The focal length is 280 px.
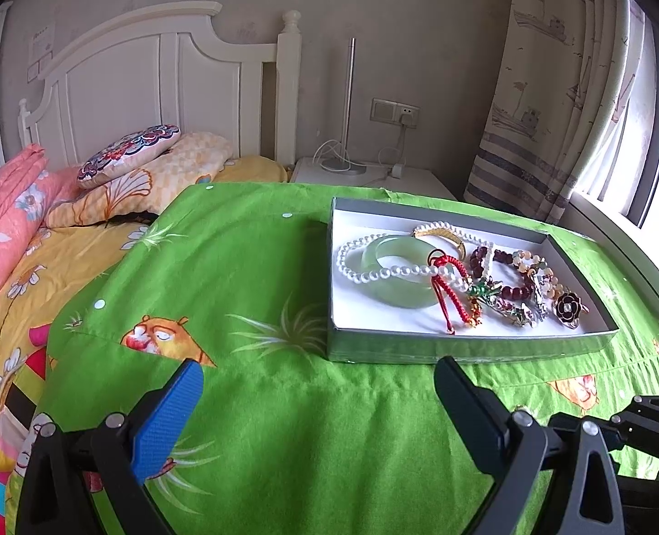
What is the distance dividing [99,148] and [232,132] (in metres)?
0.657

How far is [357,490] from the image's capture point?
103mm

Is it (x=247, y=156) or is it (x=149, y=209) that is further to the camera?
(x=247, y=156)

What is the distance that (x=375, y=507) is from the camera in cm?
9.6

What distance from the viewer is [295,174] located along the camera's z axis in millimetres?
859

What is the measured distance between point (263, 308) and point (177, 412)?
0.116 metres

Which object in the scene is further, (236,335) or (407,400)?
(236,335)

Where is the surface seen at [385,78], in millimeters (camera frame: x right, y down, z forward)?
(203, -667, 815)

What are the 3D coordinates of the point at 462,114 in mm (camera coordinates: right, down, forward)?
(511, -589, 874)

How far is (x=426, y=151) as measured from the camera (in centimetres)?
97.4

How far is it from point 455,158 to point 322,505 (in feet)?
3.812

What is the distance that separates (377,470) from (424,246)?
0.186 m

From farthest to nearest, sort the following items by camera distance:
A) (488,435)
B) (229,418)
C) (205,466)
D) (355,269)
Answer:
(355,269) > (229,418) > (205,466) > (488,435)

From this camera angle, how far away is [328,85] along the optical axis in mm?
837

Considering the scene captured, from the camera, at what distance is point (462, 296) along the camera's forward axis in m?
0.218

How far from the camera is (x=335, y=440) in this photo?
0.408 ft

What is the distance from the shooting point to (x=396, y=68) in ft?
2.583

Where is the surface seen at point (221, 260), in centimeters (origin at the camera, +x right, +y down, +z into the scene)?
(-9.3, -0.7, 23.0)

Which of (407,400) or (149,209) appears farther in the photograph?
(149,209)

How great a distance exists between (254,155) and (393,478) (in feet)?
3.295

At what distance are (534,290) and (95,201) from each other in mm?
932

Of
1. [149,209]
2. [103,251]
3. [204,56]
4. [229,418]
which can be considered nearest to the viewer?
[229,418]

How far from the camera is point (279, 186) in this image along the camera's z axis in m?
0.363
